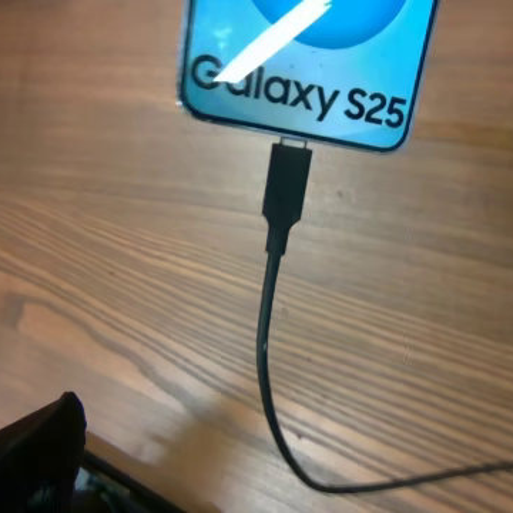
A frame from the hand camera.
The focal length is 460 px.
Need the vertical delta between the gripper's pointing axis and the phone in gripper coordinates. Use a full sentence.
In the tool frame, the up-or-down offset from the tool line to the phone is 2.6in up.
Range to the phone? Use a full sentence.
Looking through the camera, the phone is about 5.1in away.
